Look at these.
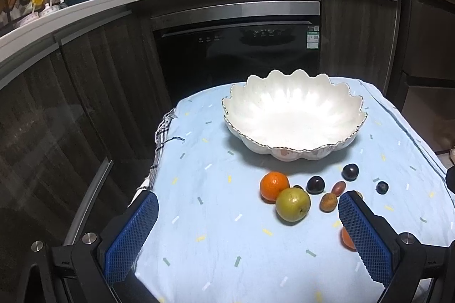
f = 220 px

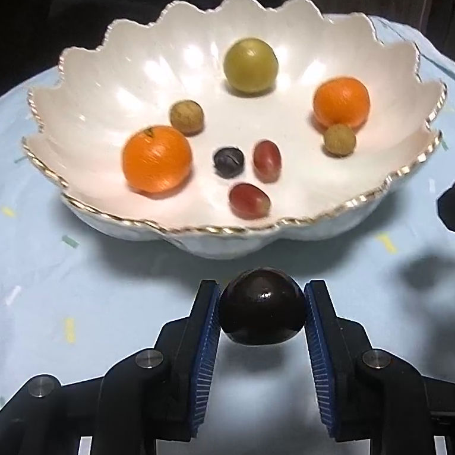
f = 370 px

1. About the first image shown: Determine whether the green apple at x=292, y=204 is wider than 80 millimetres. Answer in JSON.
{"result": false}
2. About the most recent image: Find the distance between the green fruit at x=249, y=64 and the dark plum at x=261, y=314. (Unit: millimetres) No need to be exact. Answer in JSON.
{"result_mm": 227}
